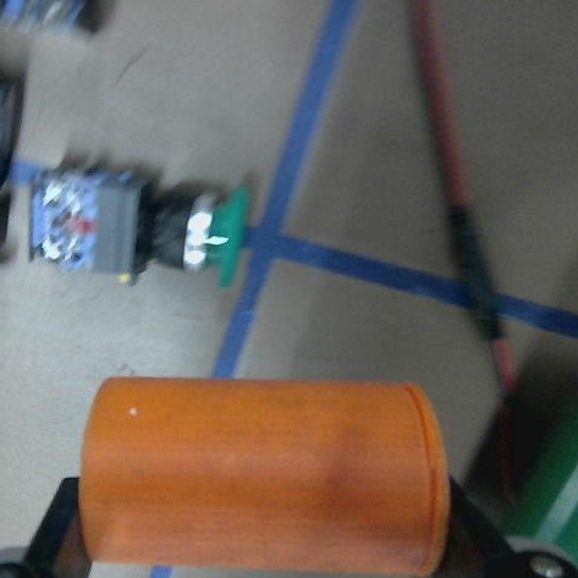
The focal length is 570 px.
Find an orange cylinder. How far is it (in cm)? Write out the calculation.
Position in the image: (282, 474)
Opposite edges: (82, 468), (446, 480)
Size in the image = sqrt((446 - 82)^2 + (480 - 468)^2) = 364 px
Physical size: about 8.1 cm
Distance from the camera = focal length * physical size / size in the image = 570 * 8.1 / 364 = 12.7 cm
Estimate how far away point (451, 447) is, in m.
0.26
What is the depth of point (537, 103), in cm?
21.1
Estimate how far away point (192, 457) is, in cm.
12.7
